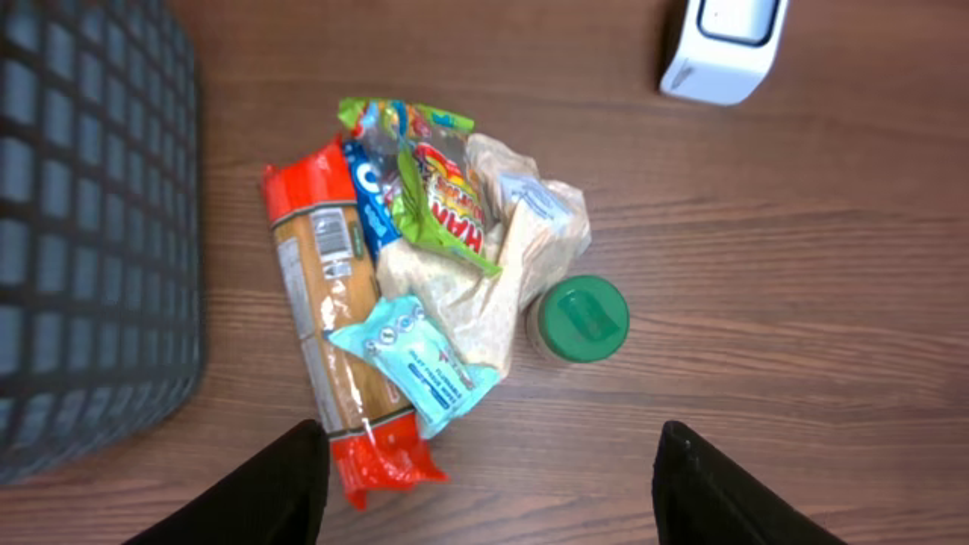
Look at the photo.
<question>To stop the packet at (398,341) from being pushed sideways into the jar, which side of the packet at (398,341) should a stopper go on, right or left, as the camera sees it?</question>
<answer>Right</answer>
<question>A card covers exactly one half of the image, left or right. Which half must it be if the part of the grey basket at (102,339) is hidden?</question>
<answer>Left</answer>
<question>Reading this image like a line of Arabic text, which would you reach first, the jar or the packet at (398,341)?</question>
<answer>The jar</answer>
